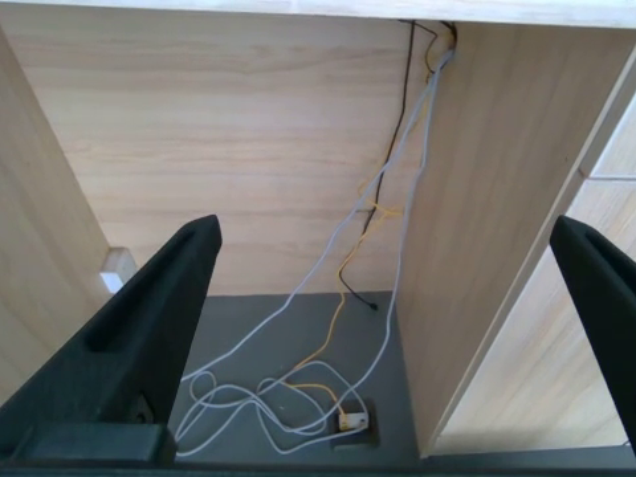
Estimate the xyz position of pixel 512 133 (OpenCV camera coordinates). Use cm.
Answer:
(22.6, -12.2, 50.1)

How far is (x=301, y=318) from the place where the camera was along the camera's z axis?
1.17 metres

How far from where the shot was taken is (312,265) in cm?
115.0

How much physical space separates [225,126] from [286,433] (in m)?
0.67

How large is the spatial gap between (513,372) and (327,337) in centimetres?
58.0

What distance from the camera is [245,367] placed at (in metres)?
1.09

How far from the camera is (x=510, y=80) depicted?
19.86 inches

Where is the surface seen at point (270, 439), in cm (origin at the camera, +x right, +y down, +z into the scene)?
(-10.3, 44.7, 98.9)

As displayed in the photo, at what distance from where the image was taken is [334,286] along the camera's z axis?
47.40 inches

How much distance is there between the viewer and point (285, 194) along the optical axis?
3.215ft

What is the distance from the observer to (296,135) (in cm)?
87.6

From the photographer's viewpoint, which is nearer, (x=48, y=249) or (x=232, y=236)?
(x=48, y=249)

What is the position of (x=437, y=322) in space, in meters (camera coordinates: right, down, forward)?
(0.222, 0.157, 0.806)

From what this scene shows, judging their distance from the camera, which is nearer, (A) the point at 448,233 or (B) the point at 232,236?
(A) the point at 448,233

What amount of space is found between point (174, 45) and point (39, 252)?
428 mm

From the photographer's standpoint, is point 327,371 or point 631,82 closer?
point 631,82

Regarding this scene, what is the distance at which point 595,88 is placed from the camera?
35.1cm

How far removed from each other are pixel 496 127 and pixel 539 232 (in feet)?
0.54

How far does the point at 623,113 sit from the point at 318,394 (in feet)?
2.91

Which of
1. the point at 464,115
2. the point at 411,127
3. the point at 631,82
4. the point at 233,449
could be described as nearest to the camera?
the point at 631,82

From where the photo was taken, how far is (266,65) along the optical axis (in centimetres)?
78.0

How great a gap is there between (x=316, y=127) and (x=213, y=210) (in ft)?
1.05

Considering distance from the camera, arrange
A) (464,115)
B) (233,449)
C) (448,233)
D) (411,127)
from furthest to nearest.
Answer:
1. (233,449)
2. (411,127)
3. (448,233)
4. (464,115)
